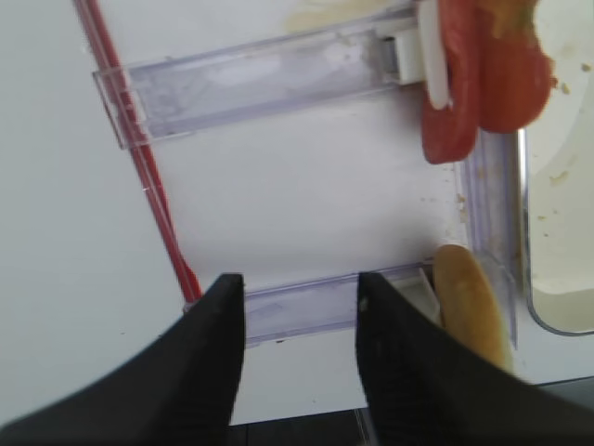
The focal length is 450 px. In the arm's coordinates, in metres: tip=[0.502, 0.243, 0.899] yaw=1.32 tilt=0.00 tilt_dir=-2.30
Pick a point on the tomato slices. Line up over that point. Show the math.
Tomato slices: at (483, 75)
Going straight down, the gripper lands at: (298, 166)
Error right in the picture ≈ 0.071 m
Error up in the picture ≈ 0.051 m
Picture right, in the arm's axes = (cos(yaw), sin(yaw)) = (cos(1.32), sin(1.32)) = (0.248, 0.969)
Picture up, in the arm's axes = (-sin(yaw), cos(yaw)) = (-0.969, 0.248)
Move = error right * picture right + error up * picture up = 0.071 * (0.248, 0.969) + 0.051 * (-0.969, 0.248) = (-0.032, 0.081) m
Goal = tip + move = (0.502, 0.243) + (-0.032, 0.081) = (0.470, 0.324) m
Distance to move = sqrt((-0.032)^2 + 0.081^2) = 0.087 m
Already lined up (within 0.02 m)? 0.087 >= 0.02, so no
